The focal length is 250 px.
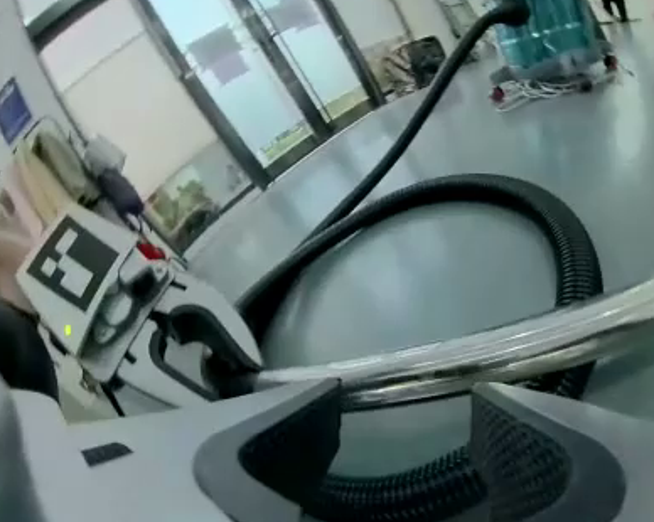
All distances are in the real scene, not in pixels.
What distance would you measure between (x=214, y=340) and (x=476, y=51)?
13.705 feet

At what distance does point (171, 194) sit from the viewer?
2.162 m

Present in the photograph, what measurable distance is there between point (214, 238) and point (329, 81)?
1.954m

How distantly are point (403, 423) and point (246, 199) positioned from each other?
8.021ft

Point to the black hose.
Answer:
[393,497]

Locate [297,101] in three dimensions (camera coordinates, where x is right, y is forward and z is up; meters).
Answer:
(-0.362, 2.389, 1.582)

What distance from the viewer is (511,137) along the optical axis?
426 mm

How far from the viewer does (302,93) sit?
7.822 ft

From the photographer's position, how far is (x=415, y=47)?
2.146 metres

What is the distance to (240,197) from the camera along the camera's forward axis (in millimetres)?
2385

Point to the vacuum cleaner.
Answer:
(552,0)

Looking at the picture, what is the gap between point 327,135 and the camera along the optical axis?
2577 mm

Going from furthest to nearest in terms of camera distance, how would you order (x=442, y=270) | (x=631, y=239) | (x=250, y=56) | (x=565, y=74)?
(x=250, y=56) → (x=565, y=74) → (x=442, y=270) → (x=631, y=239)

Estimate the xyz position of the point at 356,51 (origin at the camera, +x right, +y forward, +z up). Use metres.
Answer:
(0.193, 2.390, 2.340)

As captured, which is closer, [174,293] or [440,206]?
[174,293]

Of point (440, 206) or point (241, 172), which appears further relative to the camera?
point (241, 172)

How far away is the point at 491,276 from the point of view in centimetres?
23.6

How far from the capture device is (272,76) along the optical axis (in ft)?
7.362

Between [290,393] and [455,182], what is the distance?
399 millimetres
